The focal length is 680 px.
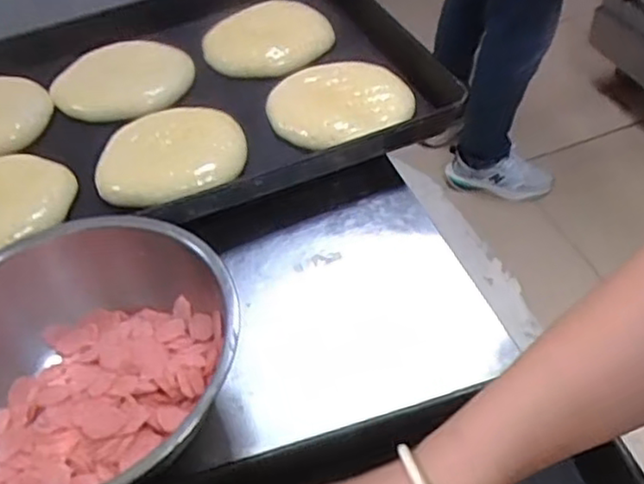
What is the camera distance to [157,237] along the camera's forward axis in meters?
0.53

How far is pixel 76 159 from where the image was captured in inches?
27.84

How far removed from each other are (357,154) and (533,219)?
1.64 meters

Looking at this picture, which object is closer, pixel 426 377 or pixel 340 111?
pixel 426 377

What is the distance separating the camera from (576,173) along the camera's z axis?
2.17m

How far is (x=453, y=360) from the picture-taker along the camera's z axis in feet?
2.10

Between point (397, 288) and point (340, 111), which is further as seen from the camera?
point (340, 111)

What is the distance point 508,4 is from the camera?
159.0cm

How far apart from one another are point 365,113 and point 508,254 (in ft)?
5.15

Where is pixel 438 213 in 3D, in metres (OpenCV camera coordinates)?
(0.342, -0.084, 1.993)

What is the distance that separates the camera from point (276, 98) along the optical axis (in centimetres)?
75.6

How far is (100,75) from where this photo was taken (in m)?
0.79

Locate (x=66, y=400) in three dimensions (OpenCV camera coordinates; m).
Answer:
(-0.178, 0.111, 0.477)

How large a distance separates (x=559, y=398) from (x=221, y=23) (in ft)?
2.29

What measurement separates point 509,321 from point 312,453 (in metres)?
1.28

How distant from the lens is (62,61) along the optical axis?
849mm

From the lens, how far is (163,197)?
65.4cm

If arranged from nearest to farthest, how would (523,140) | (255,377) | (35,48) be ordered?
1. (255,377)
2. (35,48)
3. (523,140)

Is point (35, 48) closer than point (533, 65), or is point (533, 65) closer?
point (35, 48)

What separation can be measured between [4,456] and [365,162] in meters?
0.40

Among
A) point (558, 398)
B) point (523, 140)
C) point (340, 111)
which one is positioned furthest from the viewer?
point (523, 140)

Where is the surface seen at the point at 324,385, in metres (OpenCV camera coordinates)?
(0.002, 0.130, 0.620)

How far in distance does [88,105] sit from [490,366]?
51.7 cm
